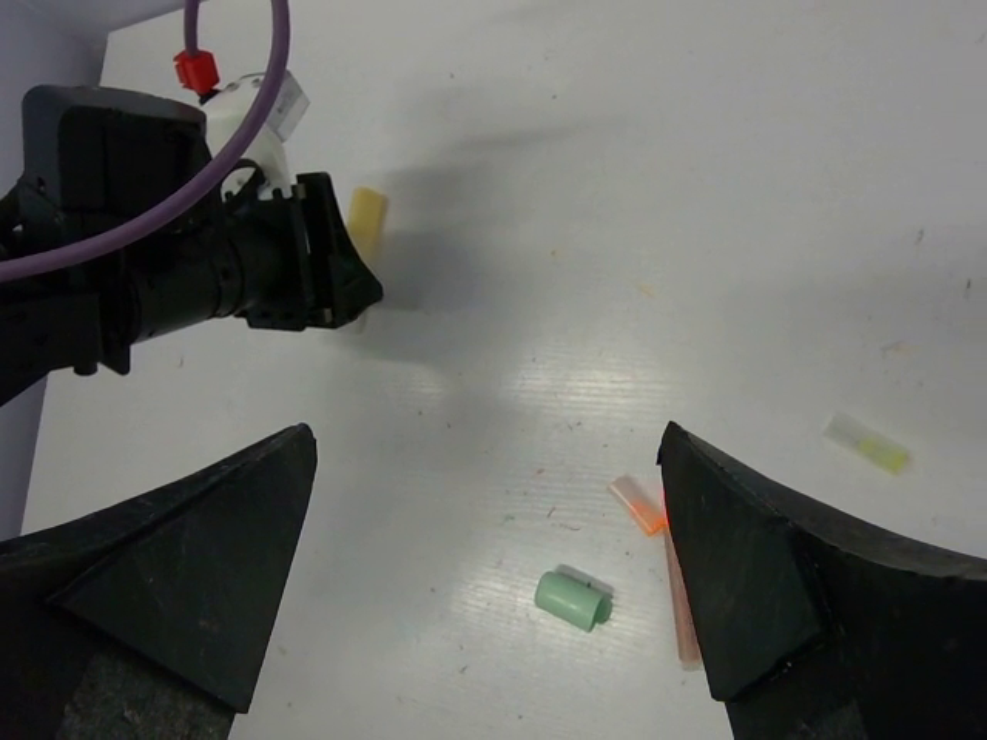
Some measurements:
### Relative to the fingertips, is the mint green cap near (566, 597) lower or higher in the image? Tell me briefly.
In the image, the mint green cap near (566, 597) appears lower than the fingertips.

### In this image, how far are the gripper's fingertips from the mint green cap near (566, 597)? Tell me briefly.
Straight-line range from the fingertips to the mint green cap near (566, 597): 25.9 cm.

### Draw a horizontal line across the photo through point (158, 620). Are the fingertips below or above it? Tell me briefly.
In the photo, the fingertips are above point (158, 620).

